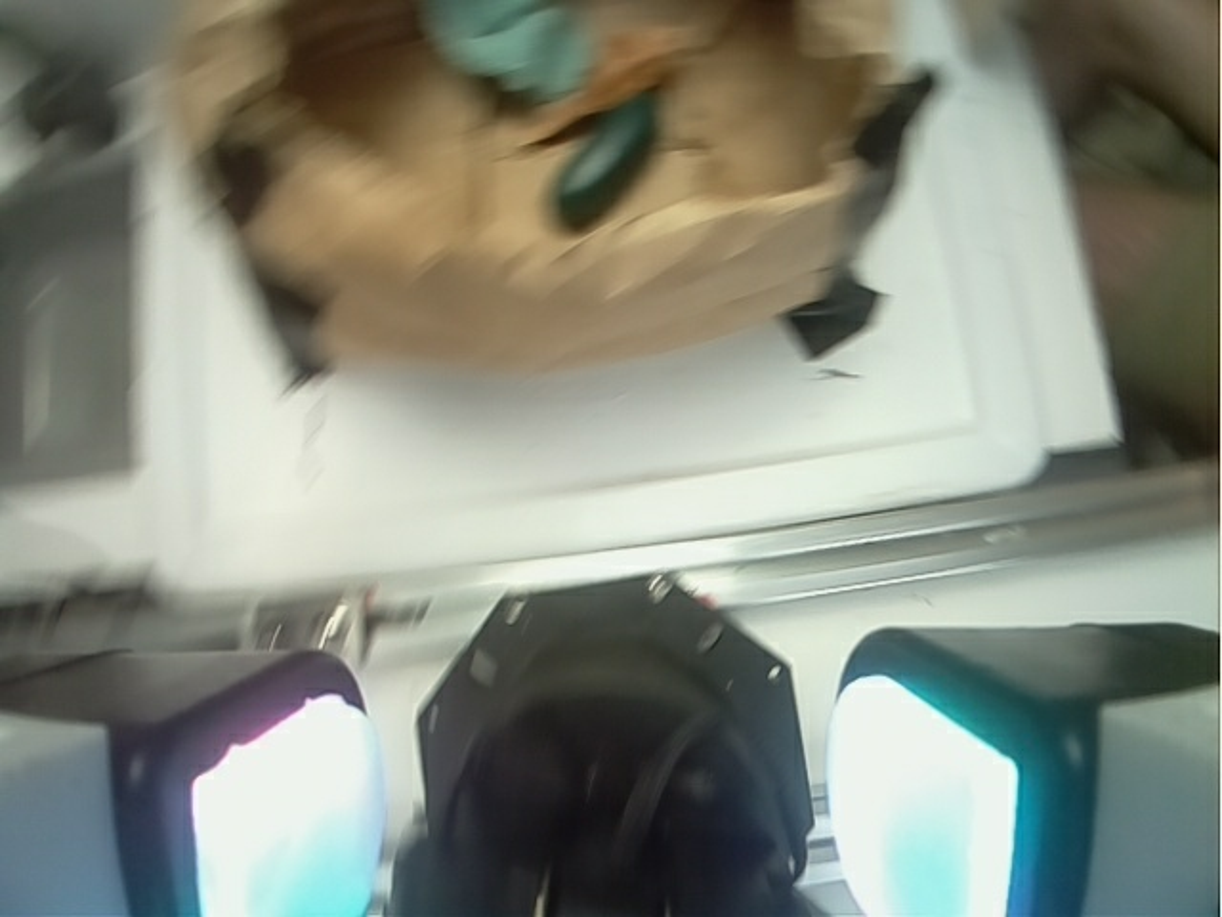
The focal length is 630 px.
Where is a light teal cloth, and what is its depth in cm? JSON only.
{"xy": [527, 46], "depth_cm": 26.9}
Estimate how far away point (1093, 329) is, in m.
0.264
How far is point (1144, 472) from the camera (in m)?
0.258
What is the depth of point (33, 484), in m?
0.280
